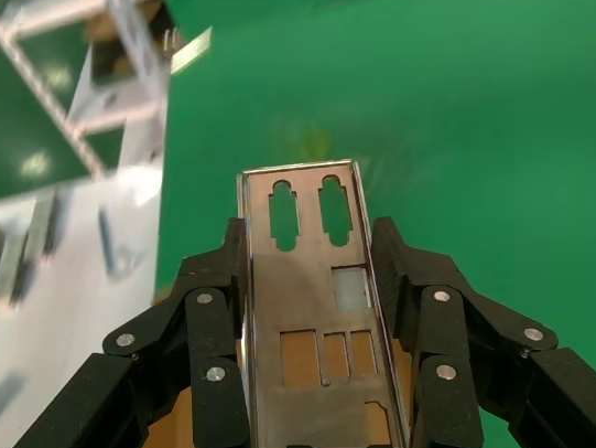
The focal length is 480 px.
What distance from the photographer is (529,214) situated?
0.386m

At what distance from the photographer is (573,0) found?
55.2 cm

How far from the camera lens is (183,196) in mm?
457

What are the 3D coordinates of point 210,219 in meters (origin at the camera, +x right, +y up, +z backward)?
(-0.080, 0.005, -0.434)

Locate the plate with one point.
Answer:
[318,317]

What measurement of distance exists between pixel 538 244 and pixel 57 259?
519 millimetres

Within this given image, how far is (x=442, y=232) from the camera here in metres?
0.389

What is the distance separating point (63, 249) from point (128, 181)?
0.121m

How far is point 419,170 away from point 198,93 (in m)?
0.277

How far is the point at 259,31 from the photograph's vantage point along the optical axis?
0.618 m

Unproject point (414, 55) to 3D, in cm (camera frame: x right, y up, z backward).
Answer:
(12.8, 18.6, -53.5)

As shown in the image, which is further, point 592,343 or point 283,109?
point 283,109

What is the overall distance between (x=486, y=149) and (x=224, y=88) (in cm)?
29.4

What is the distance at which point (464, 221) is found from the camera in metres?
0.392

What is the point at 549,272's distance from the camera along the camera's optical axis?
1.161ft

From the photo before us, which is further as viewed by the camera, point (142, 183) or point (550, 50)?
point (142, 183)

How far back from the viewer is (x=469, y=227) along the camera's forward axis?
15.25 inches

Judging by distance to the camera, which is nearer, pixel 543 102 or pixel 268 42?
pixel 543 102
